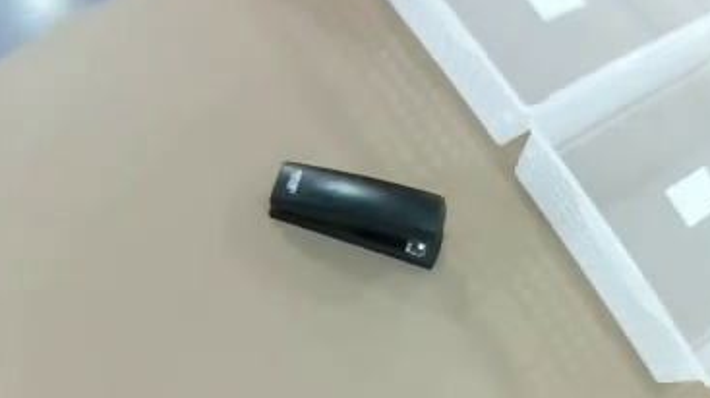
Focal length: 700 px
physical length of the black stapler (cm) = 11.5
